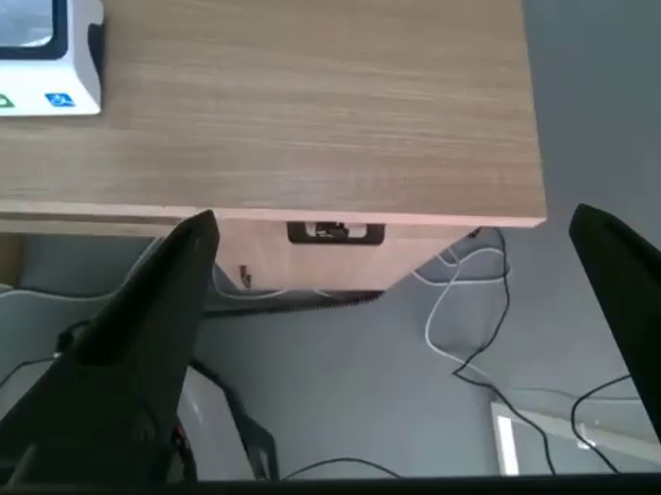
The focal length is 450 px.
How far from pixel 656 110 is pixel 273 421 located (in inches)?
57.26

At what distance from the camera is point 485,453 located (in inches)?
43.02

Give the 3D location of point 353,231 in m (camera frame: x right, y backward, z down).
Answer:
(0.025, -0.491, -0.017)

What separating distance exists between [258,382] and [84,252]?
0.49m

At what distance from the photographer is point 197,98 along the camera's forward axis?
0.41m

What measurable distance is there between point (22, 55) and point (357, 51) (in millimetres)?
280

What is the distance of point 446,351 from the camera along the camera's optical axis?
1142mm

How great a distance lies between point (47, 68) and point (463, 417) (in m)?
1.09

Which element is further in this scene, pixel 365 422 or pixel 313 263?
pixel 365 422

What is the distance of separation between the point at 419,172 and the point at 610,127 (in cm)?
121.0

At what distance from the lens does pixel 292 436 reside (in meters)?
1.05

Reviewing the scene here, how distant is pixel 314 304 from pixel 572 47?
1.13m

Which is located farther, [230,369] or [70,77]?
[230,369]

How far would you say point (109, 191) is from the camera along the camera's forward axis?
0.39 m

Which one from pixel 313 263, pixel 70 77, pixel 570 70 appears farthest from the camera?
pixel 570 70

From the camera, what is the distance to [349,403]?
1.09 metres

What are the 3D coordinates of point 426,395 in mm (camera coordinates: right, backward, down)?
(240, -1111, 370)

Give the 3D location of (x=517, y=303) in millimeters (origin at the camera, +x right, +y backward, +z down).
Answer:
(506, -1190, 151)

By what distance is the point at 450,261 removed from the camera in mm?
1203

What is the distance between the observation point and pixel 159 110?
408 mm

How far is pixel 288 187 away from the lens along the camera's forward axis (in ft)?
1.33

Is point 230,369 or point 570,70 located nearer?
point 230,369

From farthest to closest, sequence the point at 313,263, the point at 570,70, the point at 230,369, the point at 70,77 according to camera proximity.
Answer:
1. the point at 570,70
2. the point at 230,369
3. the point at 313,263
4. the point at 70,77
